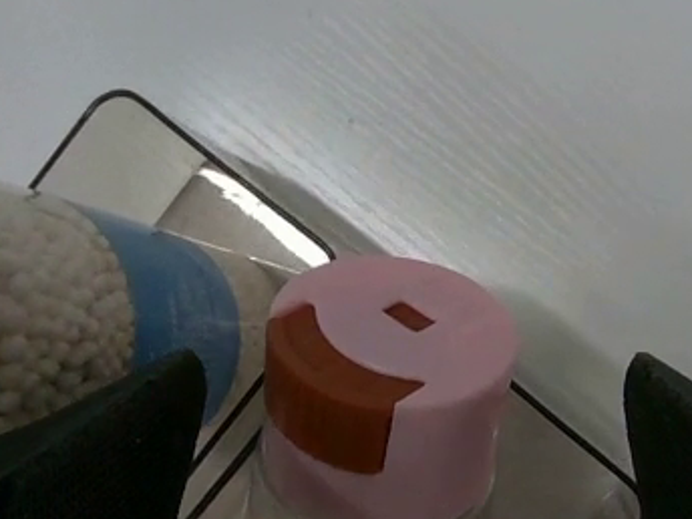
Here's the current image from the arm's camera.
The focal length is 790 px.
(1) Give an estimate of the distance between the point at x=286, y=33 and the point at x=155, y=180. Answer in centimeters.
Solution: 6.2 centimetres.
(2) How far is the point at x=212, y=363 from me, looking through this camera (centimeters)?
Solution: 18.4 centimetres.
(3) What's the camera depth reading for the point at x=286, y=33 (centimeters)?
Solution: 25.4 centimetres.
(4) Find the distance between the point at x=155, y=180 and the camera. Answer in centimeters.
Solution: 26.1 centimetres.
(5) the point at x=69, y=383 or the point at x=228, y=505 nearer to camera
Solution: The point at x=69, y=383.
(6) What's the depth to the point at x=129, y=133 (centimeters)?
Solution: 26.5 centimetres.
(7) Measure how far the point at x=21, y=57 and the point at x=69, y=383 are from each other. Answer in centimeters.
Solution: 17.9 centimetres.
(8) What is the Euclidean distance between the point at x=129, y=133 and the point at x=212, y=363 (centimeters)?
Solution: 11.0 centimetres.
